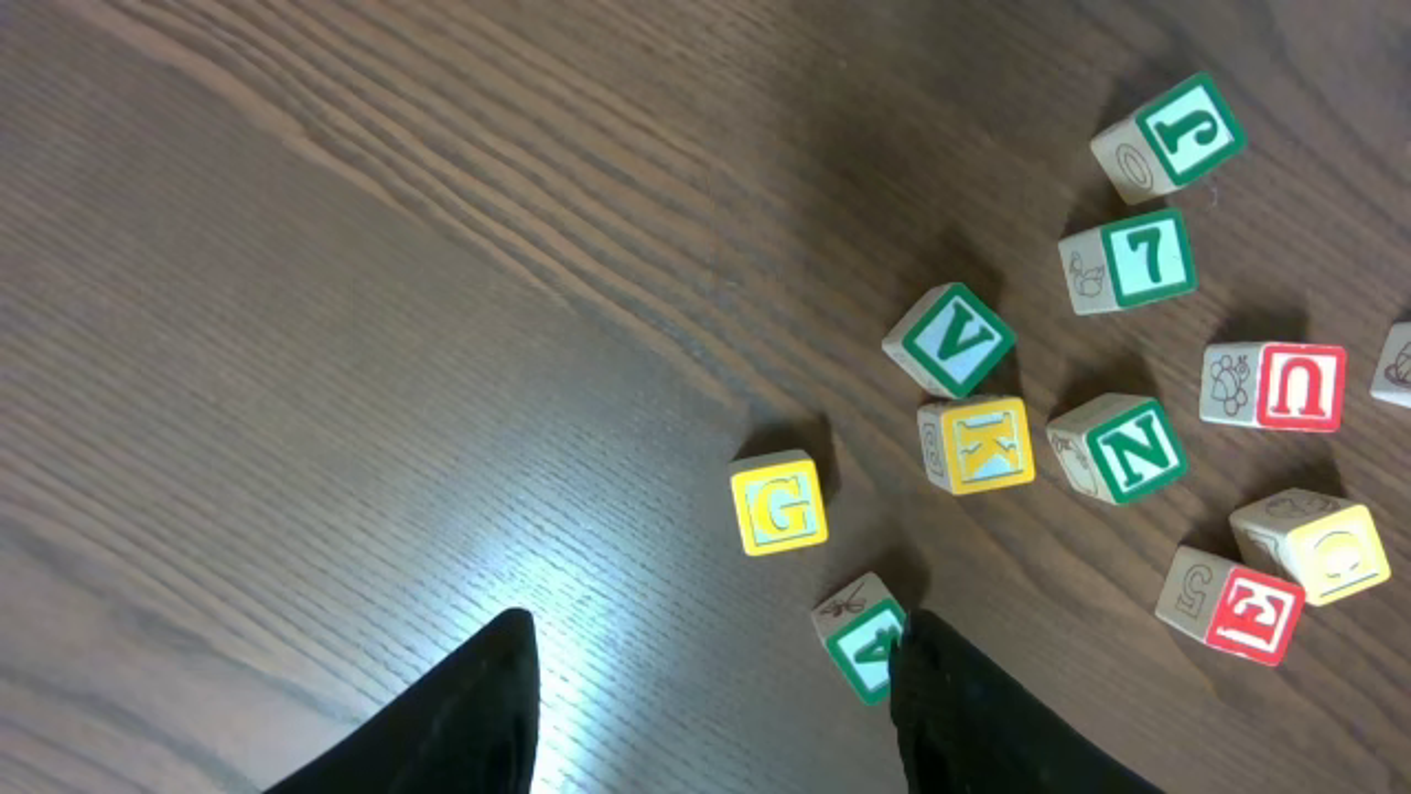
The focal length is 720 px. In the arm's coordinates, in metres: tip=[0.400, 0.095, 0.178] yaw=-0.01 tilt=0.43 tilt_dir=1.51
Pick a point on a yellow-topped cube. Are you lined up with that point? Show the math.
Yellow-topped cube: at (777, 488)
Where the gripper would land: (697, 473)
Error right in the image ~ 0.028 m
Error up in the image ~ -0.001 m
Image right, in the arm's axes = (cos(yaw), sin(yaw)) = (cos(-0.01), sin(-0.01)) = (1.000, -0.010)
Image up, in the arm's axes = (-sin(yaw), cos(yaw)) = (0.010, 1.000)
Move = error right * image right + error up * image up = 0.028 * (1.000, -0.010) + (-0.001) * (0.010, 1.000) = (0.028, -0.001) m
Target = tip + move = (0.400, 0.095) + (0.028, -0.001) = (0.428, 0.094) m
Distance to move = sqrt(0.028**2 + (-0.001)**2) = 0.028 m
Lined up (within 0.02 m)? 0.028 >= 0.02, so no
